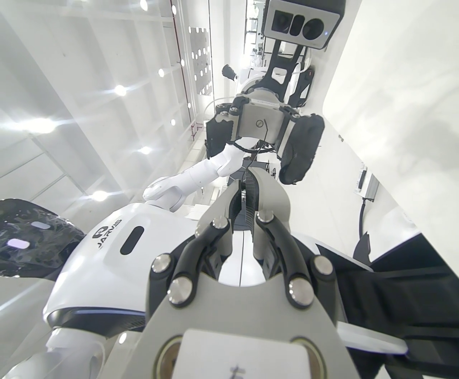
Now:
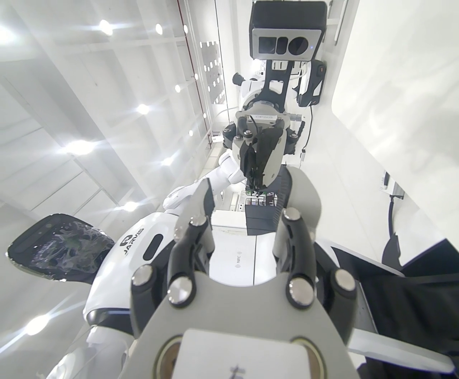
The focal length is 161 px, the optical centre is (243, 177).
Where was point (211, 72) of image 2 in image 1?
[199, 60]
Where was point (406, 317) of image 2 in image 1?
[374, 308]
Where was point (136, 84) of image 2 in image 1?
[114, 61]
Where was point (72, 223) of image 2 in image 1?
[31, 210]
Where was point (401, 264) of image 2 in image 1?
[370, 260]
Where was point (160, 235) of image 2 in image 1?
[141, 228]
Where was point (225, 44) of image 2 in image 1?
[215, 33]
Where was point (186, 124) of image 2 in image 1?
[168, 112]
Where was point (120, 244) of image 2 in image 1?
[93, 236]
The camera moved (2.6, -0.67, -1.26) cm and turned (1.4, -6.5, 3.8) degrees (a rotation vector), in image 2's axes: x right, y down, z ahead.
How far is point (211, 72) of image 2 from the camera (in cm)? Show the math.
Match in image 1: (199, 60)
Lens distortion: small
With the camera's turn undone = (199, 60) rotated by (-1.4, 6.5, -3.8) degrees = (212, 71)
Shift in x = 212 − 211 = 1 px, too small to triangulate
Depth by eye ≈ 689.5 cm
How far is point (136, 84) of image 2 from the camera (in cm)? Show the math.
Match in image 1: (114, 61)
Lens distortion: small
With the camera's turn undone = (114, 61) rotated by (-1.4, 6.5, -3.8) degrees = (137, 83)
Shift in x = 137 − 136 = 1 px, too small to triangulate
Depth by eye ≈ 463.5 cm
